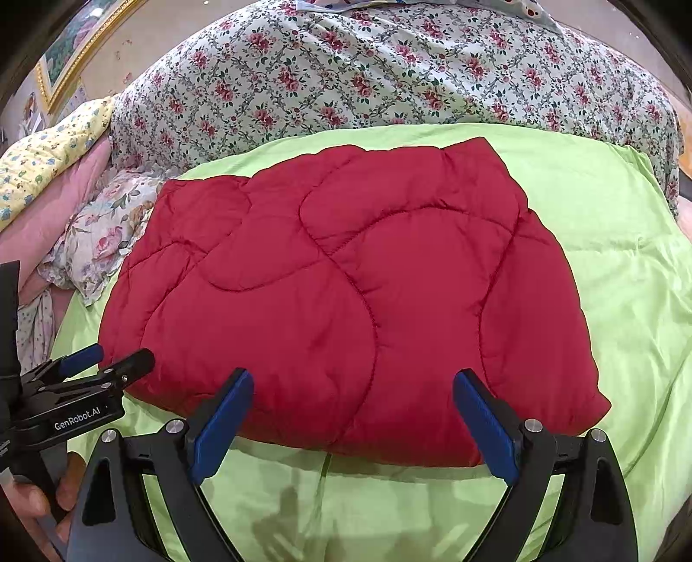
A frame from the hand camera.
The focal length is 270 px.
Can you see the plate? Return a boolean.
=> false
What's farther from the viewpoint: point (508,418) or the rose-patterned bedcover near (368,74)? Use a full sentence.
=> Seen from the camera, of point (508,418) and the rose-patterned bedcover near (368,74) the further one is the rose-patterned bedcover near (368,74).
